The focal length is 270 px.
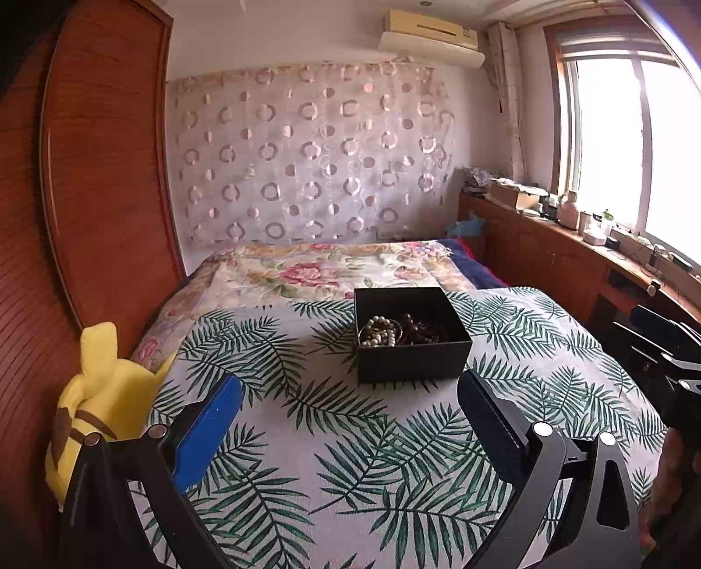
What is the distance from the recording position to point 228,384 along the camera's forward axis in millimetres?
97

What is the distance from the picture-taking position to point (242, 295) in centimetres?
100.3

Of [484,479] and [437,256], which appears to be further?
[437,256]

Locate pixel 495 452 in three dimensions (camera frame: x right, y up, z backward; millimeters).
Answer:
(48, -51, -69)

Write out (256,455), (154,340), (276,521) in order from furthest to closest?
(154,340) > (256,455) > (276,521)

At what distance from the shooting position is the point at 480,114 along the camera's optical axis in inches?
69.18

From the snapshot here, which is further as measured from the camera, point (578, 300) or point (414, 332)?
point (578, 300)

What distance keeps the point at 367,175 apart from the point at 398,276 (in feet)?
3.86

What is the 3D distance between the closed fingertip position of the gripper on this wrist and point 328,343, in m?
0.23

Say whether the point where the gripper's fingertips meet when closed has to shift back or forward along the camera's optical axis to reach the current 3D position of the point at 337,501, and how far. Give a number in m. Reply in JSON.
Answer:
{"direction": "forward", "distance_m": 0.047}

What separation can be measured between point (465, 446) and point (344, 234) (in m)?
2.08

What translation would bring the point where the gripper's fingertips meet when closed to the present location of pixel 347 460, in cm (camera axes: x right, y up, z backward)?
(-0.2, -11.3, -8.4)

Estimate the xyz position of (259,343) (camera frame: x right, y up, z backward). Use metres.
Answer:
(-0.127, -0.064, -0.360)

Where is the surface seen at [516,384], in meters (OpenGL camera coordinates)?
(0.207, -0.108, -0.277)

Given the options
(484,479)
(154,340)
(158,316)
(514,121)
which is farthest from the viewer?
(514,121)

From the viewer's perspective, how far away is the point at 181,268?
1189 mm

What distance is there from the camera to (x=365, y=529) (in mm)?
154

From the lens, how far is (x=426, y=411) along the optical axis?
26.0 cm

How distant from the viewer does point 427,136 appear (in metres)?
1.83

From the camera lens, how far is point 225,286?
102.9cm

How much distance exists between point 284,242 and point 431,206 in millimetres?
1271

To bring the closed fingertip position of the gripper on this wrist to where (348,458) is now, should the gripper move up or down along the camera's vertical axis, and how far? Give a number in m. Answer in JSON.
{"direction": "down", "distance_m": 0.112}

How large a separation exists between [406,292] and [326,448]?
0.23 metres

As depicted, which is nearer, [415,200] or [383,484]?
[383,484]

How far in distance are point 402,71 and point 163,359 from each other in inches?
93.32

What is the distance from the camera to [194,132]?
1547 millimetres

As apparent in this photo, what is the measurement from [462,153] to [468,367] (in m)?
2.27
